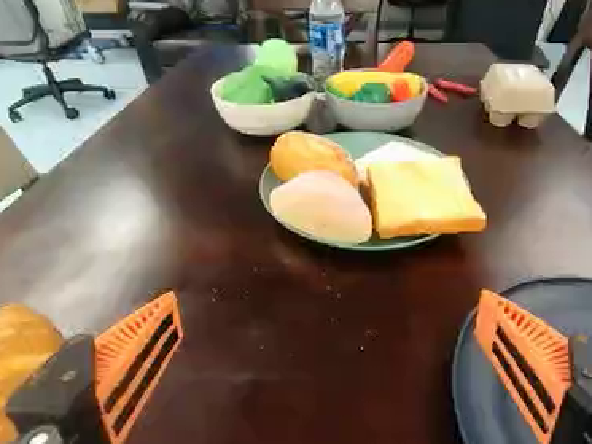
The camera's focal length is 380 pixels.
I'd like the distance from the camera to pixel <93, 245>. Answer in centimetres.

Roughly 42.8 cm from the viewpoint.

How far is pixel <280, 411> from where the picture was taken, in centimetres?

That's 26.8 cm.

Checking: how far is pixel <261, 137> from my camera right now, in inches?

24.5 in or so.

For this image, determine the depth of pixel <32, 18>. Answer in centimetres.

218.8 cm or so.

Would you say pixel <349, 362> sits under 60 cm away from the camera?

Yes

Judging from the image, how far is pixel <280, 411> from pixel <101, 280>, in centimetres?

I get 22.6 cm.

